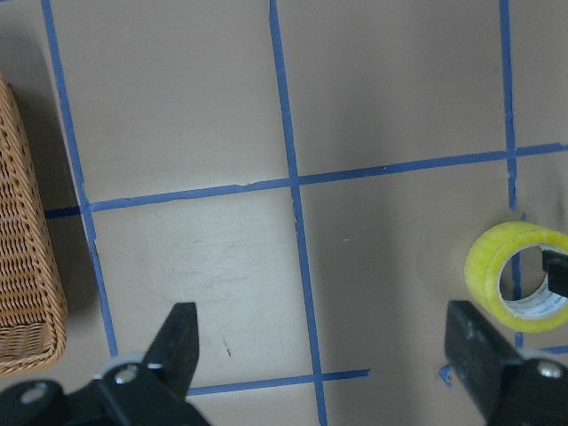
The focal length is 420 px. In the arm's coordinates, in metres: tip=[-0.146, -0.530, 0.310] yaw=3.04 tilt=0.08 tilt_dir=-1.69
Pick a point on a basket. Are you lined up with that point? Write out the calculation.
Basket: at (32, 297)
Going straight down, the gripper lands at: (307, 212)
Error right in the picture ≈ -0.312 m
Error up in the picture ≈ -0.092 m
Picture right, in the arm's axes = (cos(yaw), sin(yaw)) = (cos(3.04), sin(3.04)) = (-0.995, 0.101)
Picture up, in the arm's axes = (-sin(yaw), cos(yaw)) = (-0.101, -0.995)
Move = error right · picture right + error up · picture up = -0.312 · (-0.995, 0.101) + (-0.092) · (-0.101, -0.995) = (0.320, 0.060) m
New position = tip + move = (-0.146, -0.530) + (0.320, 0.060) = (0.174, -0.470) m
Distance to move = √(0.320² + 0.060²) = 0.326 m
Lined up (within 0.02 m)? 0.326 ≥ 0.02, so no
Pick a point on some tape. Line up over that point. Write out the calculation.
Tape: at (539, 312)
Going straight down, the gripper lands at: (307, 212)
Error right in the picture ≈ 0.246 m
Error up in the picture ≈ -0.108 m
Picture right, in the arm's axes = (cos(yaw), sin(yaw)) = (cos(3.04), sin(3.04)) = (-0.995, 0.101)
Picture up, in the arm's axes = (-sin(yaw), cos(yaw)) = (-0.101, -0.995)
Move = error right · picture right + error up · picture up = 0.246 · (-0.995, 0.101) + (-0.108) · (-0.101, -0.995) = (-0.234, 0.132) m
New position = tip + move = (-0.146, -0.530) + (-0.234, 0.132) = (-0.380, -0.398) m
Distance to move = √((-0.234)² + 0.132²) = 0.269 m
Lined up already (within 0.02 m)? 0.269 ≥ 0.02, so no
